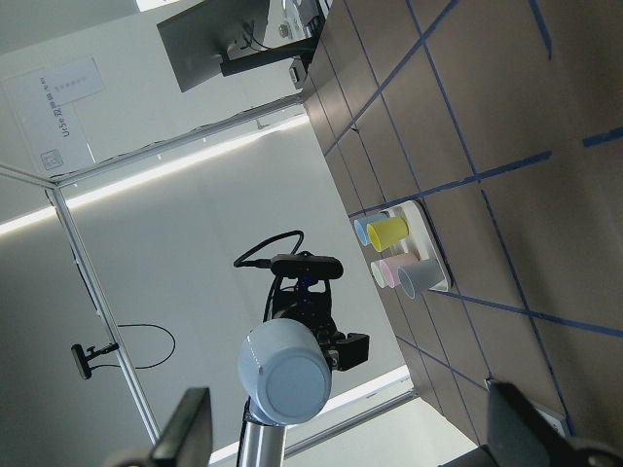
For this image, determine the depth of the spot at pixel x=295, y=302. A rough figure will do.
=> about 21 in
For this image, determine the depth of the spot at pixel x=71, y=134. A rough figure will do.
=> about 100 in
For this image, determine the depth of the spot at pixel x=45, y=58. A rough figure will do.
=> about 100 in
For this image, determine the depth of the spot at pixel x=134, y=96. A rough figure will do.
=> about 101 in
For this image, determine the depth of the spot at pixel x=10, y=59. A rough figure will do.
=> about 99 in
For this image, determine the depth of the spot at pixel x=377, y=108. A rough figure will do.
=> about 40 in
